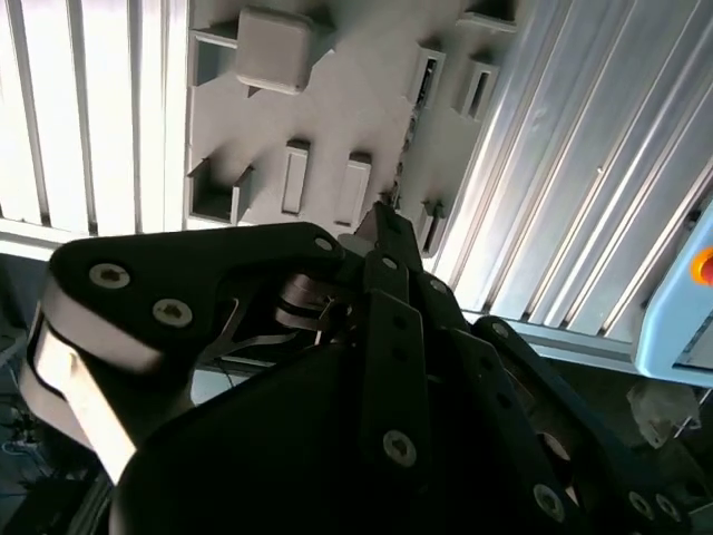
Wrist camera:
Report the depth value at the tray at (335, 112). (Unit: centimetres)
31.5
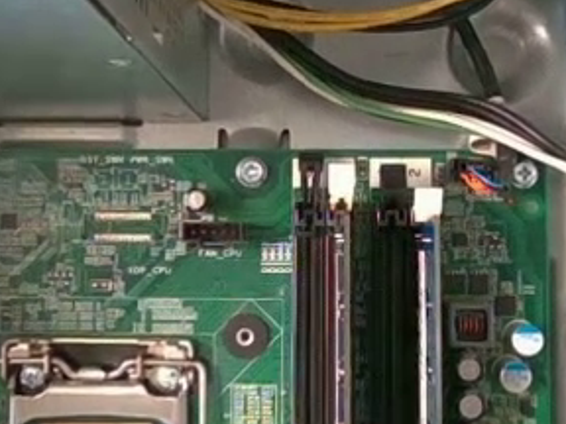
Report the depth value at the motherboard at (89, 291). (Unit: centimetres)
20.8
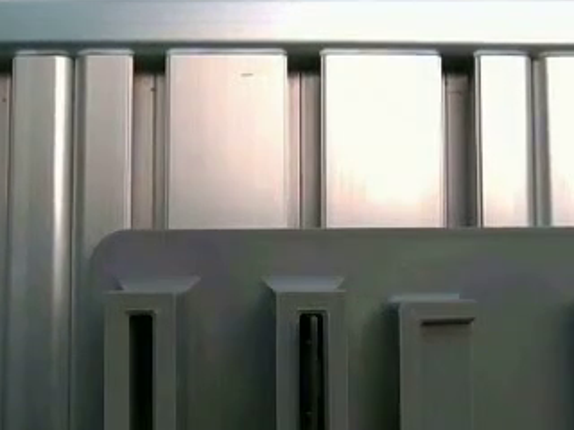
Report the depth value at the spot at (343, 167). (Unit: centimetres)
18.1
